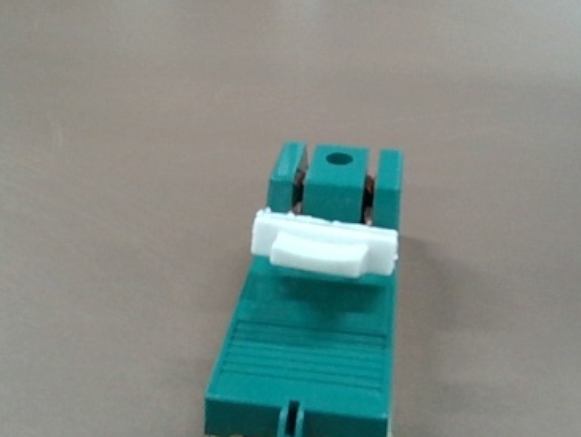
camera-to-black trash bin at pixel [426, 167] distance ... No black trash bin in this image
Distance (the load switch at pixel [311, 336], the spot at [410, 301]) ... 2.6 inches
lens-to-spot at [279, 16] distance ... 21.1 inches
